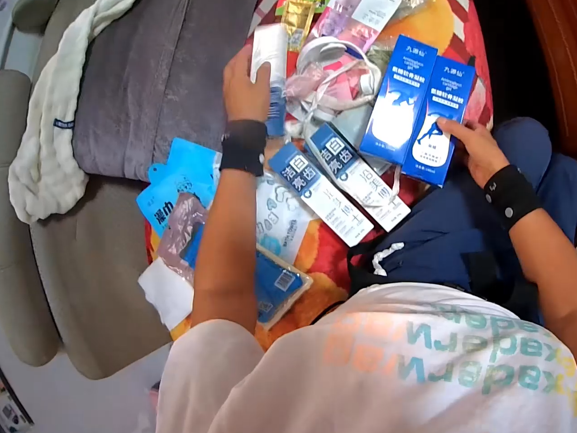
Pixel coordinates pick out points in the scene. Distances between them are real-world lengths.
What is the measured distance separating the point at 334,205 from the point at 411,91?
197 mm

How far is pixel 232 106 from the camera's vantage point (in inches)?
12.46

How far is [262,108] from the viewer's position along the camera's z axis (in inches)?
12.26

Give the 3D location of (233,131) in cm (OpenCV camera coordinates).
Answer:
(-7.0, -9.9, 31.8)

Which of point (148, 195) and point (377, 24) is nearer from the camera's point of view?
point (377, 24)

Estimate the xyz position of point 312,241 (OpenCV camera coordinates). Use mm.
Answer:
(40, 41, 462)

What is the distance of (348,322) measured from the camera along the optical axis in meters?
0.20

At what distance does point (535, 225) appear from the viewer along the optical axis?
0.673 feet

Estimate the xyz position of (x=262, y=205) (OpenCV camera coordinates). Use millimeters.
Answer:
(-44, -18, 461)

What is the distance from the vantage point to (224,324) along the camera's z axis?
239 millimetres

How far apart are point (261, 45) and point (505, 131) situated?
396 millimetres

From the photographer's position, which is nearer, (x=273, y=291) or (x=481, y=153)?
(x=481, y=153)

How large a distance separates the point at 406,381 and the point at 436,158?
27.9 cm

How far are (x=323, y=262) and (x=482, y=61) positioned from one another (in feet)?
1.47

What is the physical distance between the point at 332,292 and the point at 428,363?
1.071ft

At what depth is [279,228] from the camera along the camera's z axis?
18.37 inches

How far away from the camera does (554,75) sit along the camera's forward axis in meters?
0.39

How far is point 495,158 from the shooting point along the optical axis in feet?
0.84

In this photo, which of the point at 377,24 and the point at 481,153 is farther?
the point at 377,24

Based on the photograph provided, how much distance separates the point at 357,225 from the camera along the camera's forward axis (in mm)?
402

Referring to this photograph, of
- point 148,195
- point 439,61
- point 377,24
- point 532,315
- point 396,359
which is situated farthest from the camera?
point 148,195

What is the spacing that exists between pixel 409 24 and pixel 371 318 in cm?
42.0

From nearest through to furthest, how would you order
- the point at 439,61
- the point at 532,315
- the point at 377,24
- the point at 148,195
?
the point at 532,315, the point at 439,61, the point at 377,24, the point at 148,195
